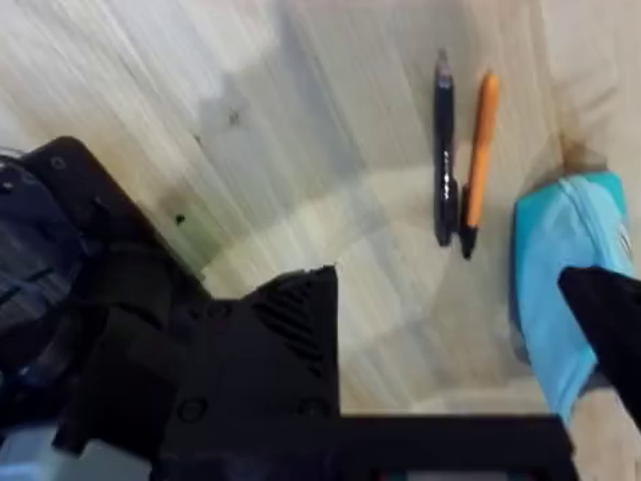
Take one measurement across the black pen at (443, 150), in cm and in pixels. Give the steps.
Real size ≈ 14.3 cm
Edges: (440, 52), (447, 245)
Size in the image = √((447 - 440)² + (245 - 52)²) = 193 px
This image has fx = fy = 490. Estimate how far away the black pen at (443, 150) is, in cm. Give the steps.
Distance = focal length · real size / size in the image = 490 · 14.3 / 193 = 36.3 cm
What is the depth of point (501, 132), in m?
0.34
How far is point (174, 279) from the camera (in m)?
0.34
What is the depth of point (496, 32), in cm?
30.3
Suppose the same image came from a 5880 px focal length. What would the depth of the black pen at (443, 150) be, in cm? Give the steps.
Distance = focal length · real size / size in the image = 5880 · 14.3 / 193 = 435.7 cm
